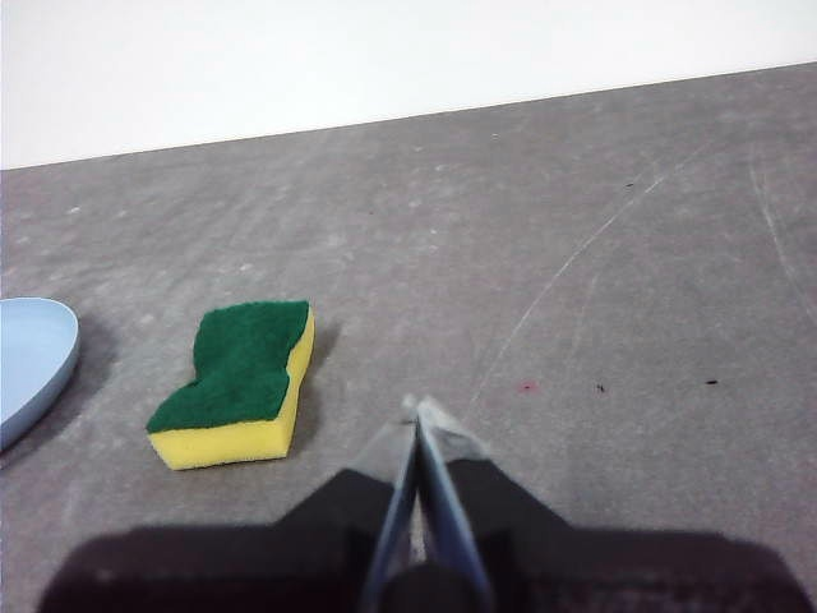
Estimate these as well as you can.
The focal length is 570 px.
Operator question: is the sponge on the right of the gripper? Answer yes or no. No.
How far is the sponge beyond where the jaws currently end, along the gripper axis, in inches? 4.8 inches or so.
